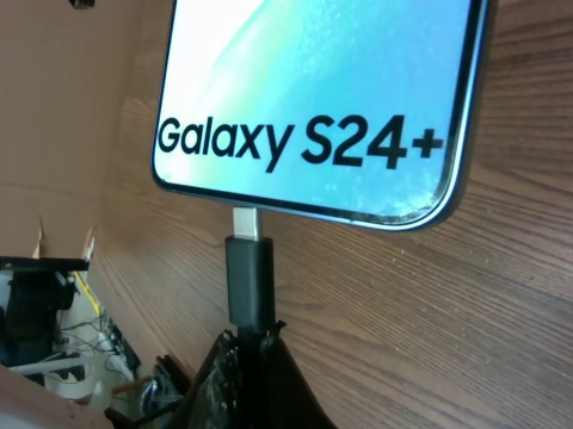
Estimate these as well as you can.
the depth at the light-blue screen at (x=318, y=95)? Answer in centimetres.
7.5 cm

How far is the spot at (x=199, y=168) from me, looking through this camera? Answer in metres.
0.091 m

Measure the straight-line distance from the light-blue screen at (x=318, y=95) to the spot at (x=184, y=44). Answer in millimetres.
44 mm

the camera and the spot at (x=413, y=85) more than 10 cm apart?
No

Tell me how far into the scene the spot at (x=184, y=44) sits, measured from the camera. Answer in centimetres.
9.7 cm

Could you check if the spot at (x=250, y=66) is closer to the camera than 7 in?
Yes

